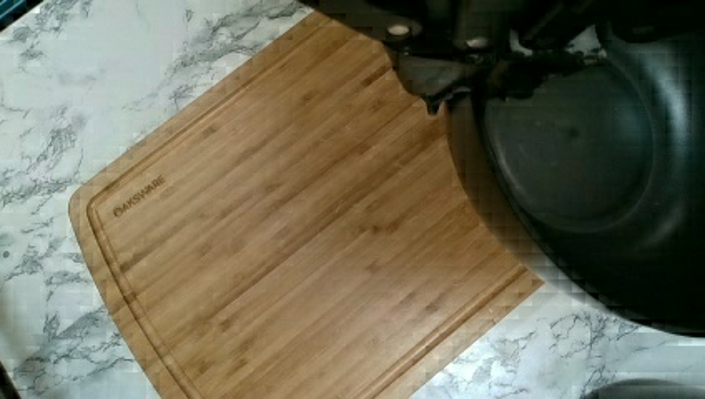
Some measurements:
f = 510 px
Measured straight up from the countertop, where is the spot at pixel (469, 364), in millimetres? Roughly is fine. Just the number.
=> 0
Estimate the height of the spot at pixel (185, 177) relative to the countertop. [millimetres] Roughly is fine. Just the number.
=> 18
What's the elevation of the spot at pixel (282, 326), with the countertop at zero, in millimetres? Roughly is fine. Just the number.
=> 16
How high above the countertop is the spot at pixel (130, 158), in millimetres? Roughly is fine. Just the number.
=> 22
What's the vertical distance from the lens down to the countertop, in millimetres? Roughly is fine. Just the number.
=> 417
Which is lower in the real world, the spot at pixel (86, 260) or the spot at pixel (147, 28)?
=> spot at pixel (147, 28)
